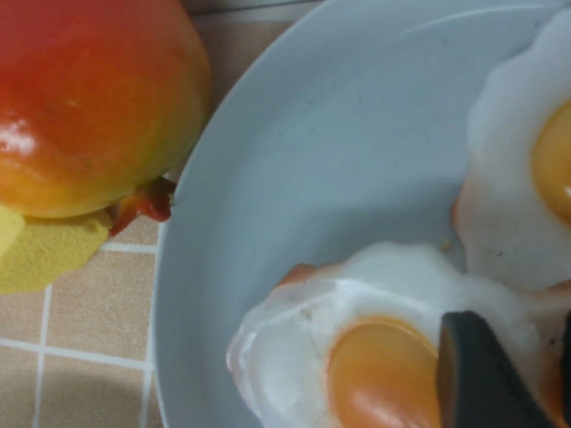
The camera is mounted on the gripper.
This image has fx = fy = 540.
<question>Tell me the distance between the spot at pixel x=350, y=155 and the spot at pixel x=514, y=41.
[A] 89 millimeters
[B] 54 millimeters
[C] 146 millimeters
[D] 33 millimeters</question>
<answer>[B] 54 millimeters</answer>
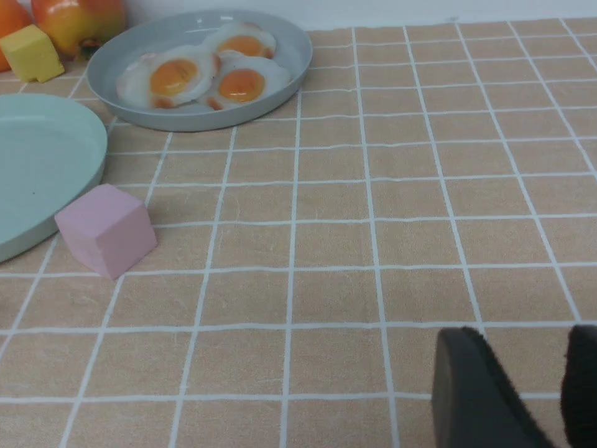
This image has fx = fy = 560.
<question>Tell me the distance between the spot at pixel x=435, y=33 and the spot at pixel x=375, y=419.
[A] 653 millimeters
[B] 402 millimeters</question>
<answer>[B] 402 millimeters</answer>
